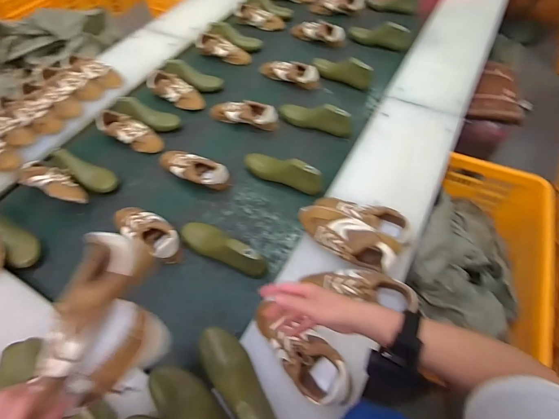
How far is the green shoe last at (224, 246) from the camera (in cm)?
75.8
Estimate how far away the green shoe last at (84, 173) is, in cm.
92.8
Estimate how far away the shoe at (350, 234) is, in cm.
70.2
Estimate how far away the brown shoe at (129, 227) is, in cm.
80.1
